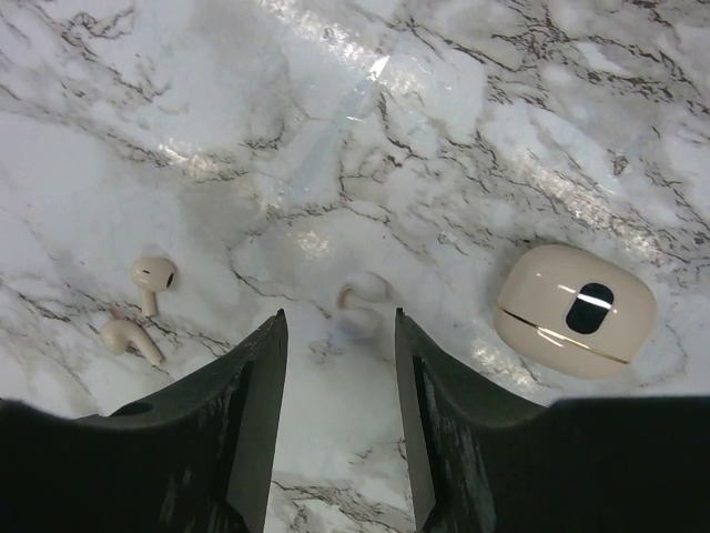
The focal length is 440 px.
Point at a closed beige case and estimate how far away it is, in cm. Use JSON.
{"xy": [575, 311], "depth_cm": 15.3}
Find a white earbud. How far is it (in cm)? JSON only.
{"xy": [364, 297], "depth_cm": 19.0}
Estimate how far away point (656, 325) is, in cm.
17.3
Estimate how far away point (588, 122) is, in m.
0.159
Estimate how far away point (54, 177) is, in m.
0.200
